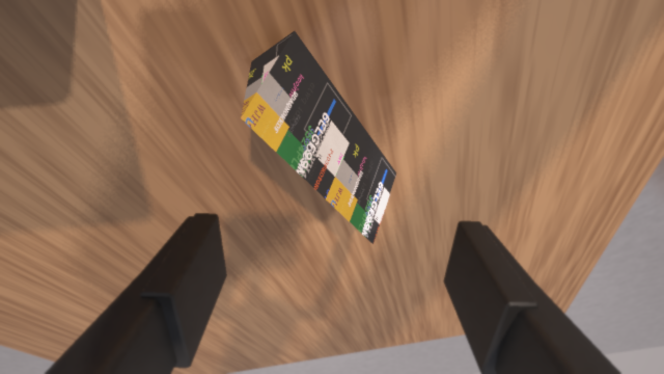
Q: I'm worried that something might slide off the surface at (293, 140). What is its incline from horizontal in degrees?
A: Roughly 61°.
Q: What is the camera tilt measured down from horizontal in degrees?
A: Roughly 43°.
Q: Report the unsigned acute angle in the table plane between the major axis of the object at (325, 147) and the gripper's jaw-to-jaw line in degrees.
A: Roughly 56°.
